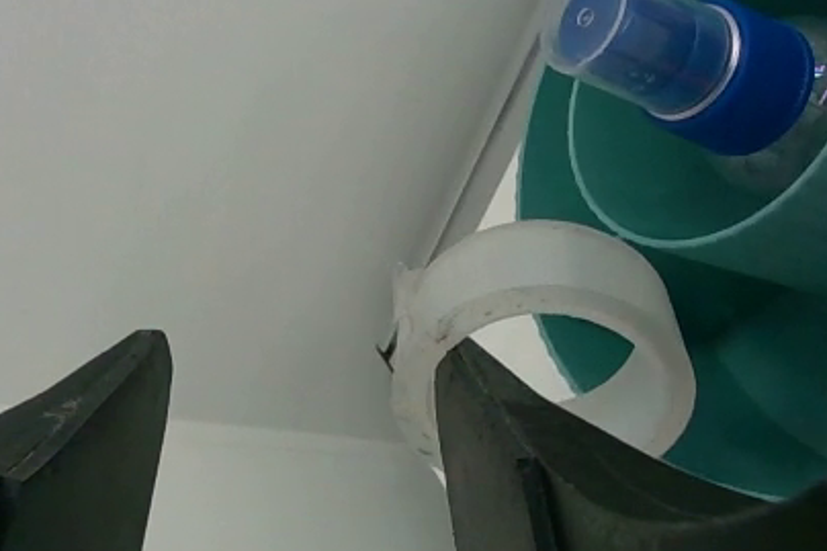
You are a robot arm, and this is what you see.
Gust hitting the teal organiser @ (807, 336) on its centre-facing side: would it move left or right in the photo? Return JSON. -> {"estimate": "right"}
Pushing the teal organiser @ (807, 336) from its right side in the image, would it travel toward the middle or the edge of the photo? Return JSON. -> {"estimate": "the middle"}
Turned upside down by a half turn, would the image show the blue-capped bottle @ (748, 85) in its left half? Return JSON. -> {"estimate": "yes"}
